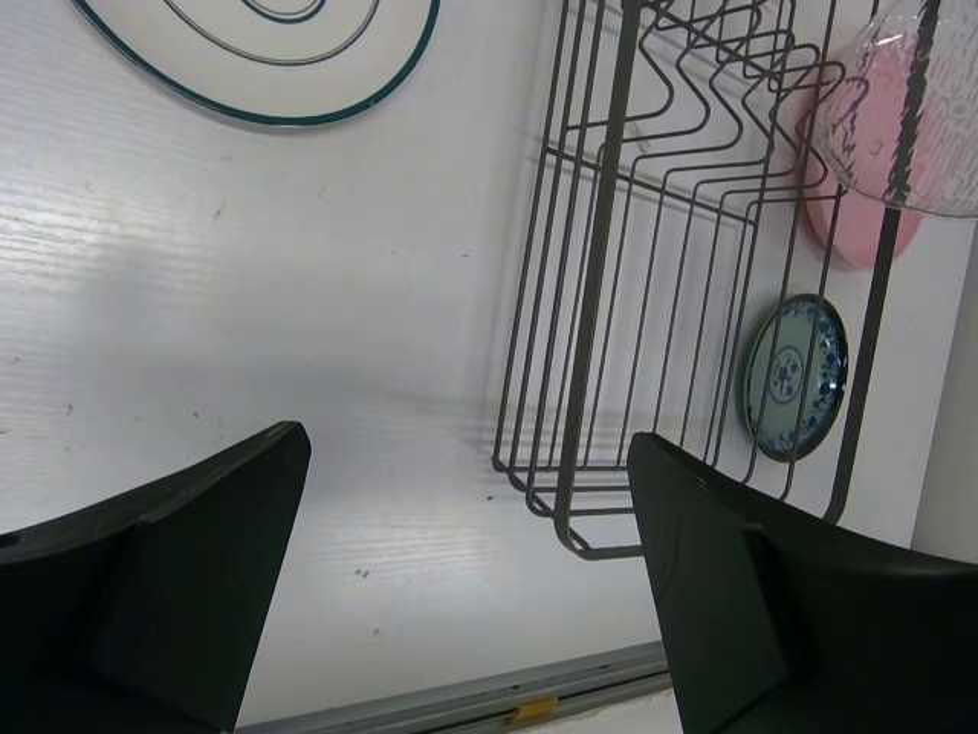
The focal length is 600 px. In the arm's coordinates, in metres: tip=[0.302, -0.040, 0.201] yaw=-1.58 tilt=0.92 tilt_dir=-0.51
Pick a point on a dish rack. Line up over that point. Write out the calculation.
Dish rack: at (670, 240)
Going straight down, the gripper lands at: (283, 368)
Offset right in the picture ≈ 0.275 m
Offset up in the picture ≈ 0.083 m
Picture right, in the arm's axes = (cos(yaw), sin(yaw)) = (cos(-1.58), sin(-1.58)) = (-0.009, -1.000)
Picture up, in the arm's axes = (-sin(yaw), cos(yaw)) = (1.000, -0.009)
Move = offset right × picture right + offset up × picture up = 0.275 × (-0.009, -1.000) + 0.083 × (1.000, -0.009) = (0.081, -0.276) m
New position = tip + move = (0.302, -0.040) + (0.081, -0.276) = (0.383, -0.316) m
Length of the move = √(0.081² + (-0.276)²) = 0.288 m
Already lined up (within 0.02 m)? 0.288 ≥ 0.02, so no
